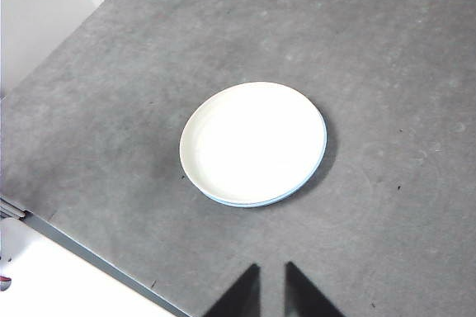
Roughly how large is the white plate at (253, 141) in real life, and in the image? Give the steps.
Real size ≈ 19.6 cm
Edge pixels: (203, 193), (301, 95)
Apparent size = √((301 - 203)² + (193 - 95)²) = 139 px
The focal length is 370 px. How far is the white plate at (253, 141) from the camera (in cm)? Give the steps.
Distance from the camera = focal length × real size / apparent size = 370 × 19.6 / 139 = 52.2 cm
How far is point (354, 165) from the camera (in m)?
0.49
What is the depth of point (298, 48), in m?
0.63
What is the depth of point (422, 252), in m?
0.41
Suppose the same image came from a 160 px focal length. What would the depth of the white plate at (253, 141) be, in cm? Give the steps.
Distance from the camera = focal length × real size / apparent size = 160 × 19.6 / 139 = 22.6 cm
